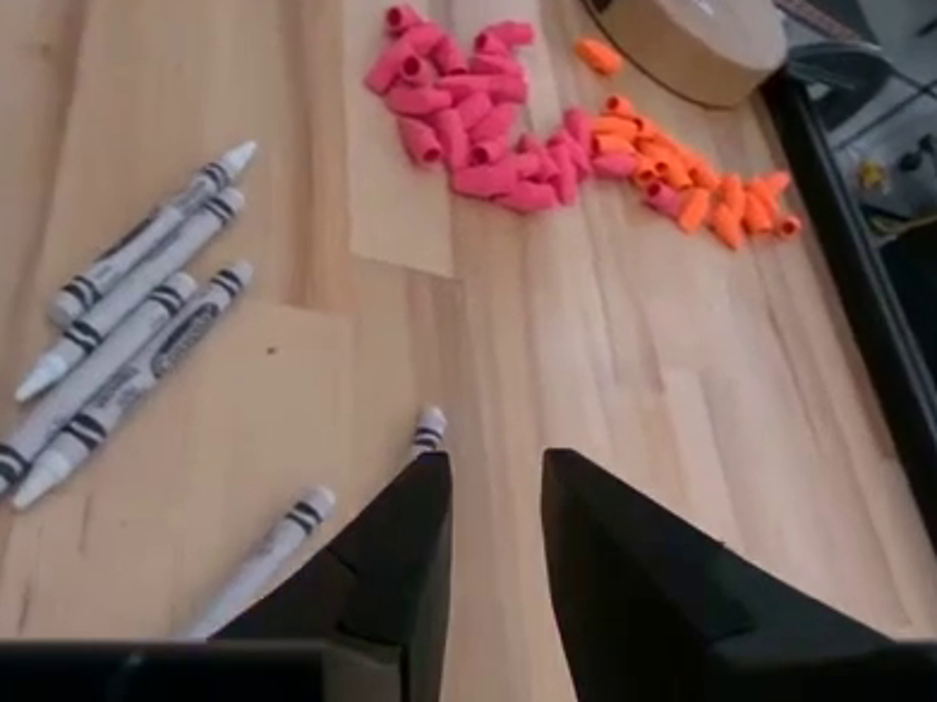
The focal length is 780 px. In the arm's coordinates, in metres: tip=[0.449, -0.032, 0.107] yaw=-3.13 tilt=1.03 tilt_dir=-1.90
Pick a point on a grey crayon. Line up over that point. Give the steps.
Grey crayon: at (214, 176)
Where the gripper would land: (257, 641)
Gap right in the image ≈ -0.035 m
Gap up in the image ≈ 0.133 m
Image right, in the arm's axes = (cos(yaw), sin(yaw)) = (cos(-3.13), sin(-3.13)) = (-1.000, -0.012)
Image up, in the arm's axes = (-sin(yaw), cos(yaw)) = (0.012, -1.000)
Move = gap right * image right + gap up * image up = -0.035 * (-1.000, -0.012) + 0.133 * (0.012, -1.000) = (0.037, -0.133) m
New position = tip + move = (0.449, -0.032) + (0.037, -0.133) = (0.486, -0.165) m
Length of the move = sqrt(0.037^2 + (-0.133)^2) = 0.138 m
Lined up to begin with (within 0.02 m)? 0.138 >= 0.02, so no
